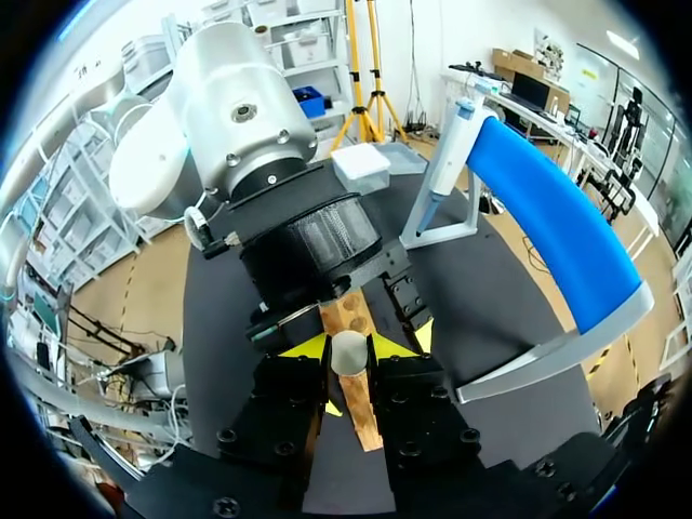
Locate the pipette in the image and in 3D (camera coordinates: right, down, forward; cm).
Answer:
(447, 146), at (10.8, -11.7, 21.8)

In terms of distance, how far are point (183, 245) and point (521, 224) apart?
2188mm

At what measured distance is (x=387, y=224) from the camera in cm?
45.8

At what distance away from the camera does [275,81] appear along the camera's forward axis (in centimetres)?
12.8

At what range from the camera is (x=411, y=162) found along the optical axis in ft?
1.845

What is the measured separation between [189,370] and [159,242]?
2183 mm

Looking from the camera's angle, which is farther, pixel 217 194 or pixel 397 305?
pixel 397 305

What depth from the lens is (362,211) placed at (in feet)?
0.308

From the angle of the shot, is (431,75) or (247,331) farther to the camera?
(431,75)

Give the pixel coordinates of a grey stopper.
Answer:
(347, 354)

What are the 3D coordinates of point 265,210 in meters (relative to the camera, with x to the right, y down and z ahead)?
(-0.049, -0.024, 0.124)

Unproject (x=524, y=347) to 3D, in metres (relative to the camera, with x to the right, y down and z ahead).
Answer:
(0.285, 0.156, 0.266)

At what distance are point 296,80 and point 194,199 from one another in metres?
2.108

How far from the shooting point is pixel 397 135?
7.250 feet

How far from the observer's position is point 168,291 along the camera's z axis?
1.364 m

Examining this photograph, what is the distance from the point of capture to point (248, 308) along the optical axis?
0.377 m

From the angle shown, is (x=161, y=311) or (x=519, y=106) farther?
(x=161, y=311)

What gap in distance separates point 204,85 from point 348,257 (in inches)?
6.46

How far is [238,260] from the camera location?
448mm
